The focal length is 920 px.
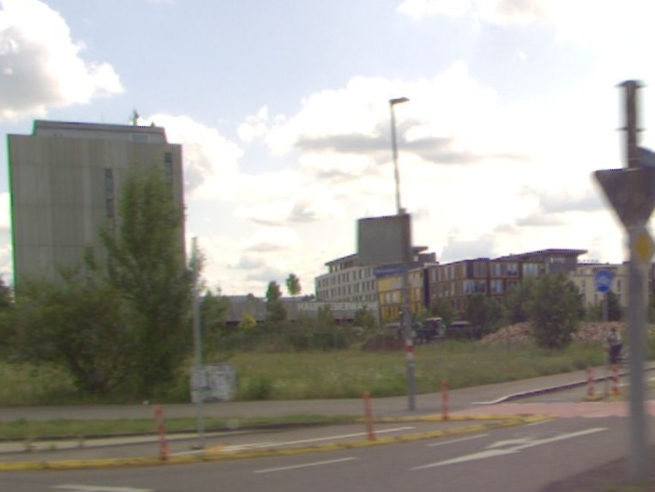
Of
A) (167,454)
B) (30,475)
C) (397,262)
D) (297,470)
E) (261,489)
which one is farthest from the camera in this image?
(397,262)

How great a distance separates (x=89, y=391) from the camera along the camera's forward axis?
2736cm

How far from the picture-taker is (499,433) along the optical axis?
14.5 meters

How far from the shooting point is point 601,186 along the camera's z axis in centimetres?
855

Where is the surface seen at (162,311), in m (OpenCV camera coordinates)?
(-4.38, 1.78, 26.59)

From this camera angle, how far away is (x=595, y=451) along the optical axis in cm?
1159

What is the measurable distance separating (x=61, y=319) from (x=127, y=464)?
15.4 metres

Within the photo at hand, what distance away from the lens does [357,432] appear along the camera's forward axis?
1626 cm

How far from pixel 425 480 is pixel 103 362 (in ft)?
66.9

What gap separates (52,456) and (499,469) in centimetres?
715

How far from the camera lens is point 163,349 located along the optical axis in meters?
26.6

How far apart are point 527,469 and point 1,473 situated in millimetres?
6780

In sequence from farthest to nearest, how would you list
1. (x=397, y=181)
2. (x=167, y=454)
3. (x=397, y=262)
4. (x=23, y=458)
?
(x=397, y=181)
(x=397, y=262)
(x=23, y=458)
(x=167, y=454)

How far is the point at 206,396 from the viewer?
83.6 feet

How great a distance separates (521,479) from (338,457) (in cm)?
334

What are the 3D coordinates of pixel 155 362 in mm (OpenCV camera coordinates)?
(-4684, 3192, 27124)

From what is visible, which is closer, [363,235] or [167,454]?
[167,454]

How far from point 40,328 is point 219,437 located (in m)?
12.0

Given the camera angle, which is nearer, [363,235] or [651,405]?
[651,405]

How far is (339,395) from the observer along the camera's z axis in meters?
24.9

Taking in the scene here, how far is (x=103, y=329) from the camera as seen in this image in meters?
27.3

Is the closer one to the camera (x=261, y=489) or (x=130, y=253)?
(x=261, y=489)

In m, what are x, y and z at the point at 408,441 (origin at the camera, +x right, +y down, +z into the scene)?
(1.25, 2.89, 14.08)
